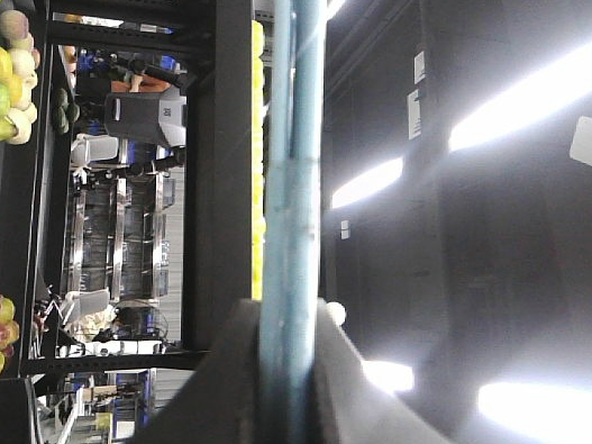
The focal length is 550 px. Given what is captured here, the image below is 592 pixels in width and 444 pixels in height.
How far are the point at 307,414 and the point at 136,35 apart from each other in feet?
5.960

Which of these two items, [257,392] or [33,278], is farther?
[33,278]

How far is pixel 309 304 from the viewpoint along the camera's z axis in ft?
0.340

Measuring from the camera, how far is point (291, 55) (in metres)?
0.094

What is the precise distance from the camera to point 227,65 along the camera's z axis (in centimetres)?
145.5

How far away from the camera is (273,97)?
107mm

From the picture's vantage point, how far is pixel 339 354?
94 millimetres

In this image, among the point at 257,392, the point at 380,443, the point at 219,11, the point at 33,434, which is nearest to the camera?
the point at 380,443

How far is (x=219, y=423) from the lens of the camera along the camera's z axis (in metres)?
0.073

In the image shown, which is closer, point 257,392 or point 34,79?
point 257,392

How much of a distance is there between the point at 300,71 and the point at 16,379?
349mm

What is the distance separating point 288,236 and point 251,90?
4.545ft

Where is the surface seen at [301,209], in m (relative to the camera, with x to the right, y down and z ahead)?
(0.001, -0.002, 0.107)

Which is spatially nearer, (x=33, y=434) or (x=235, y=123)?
(x=33, y=434)

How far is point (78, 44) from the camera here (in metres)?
1.700

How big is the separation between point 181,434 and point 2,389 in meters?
0.346

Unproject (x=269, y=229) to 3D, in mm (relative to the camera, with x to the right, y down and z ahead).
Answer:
(-5, 1, 103)

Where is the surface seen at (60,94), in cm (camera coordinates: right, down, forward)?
(-91.4, -49.3, 212.7)

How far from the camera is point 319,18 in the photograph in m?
0.096

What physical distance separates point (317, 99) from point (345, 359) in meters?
0.049

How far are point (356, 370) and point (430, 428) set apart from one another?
1.6 cm

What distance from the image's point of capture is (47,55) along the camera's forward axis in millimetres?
1682

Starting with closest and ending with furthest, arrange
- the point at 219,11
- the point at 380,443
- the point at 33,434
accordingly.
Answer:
the point at 380,443, the point at 33,434, the point at 219,11
